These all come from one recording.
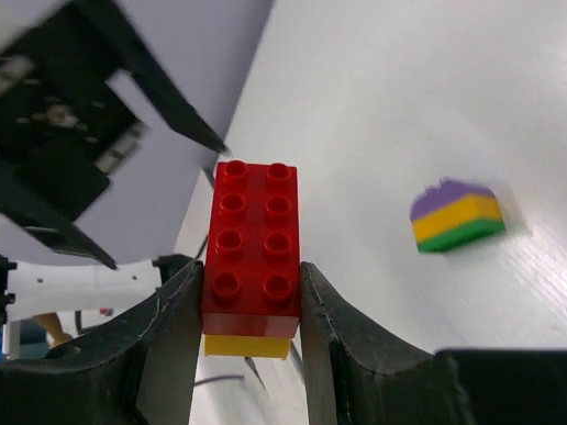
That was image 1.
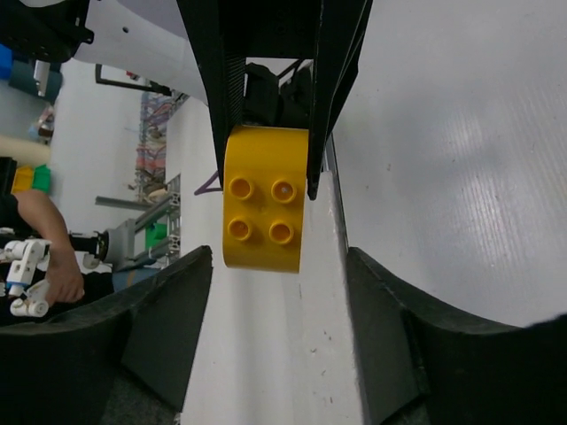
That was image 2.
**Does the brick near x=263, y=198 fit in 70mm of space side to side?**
yes

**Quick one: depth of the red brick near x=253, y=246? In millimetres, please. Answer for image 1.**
143mm

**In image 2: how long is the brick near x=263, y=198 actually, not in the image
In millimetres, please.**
58mm

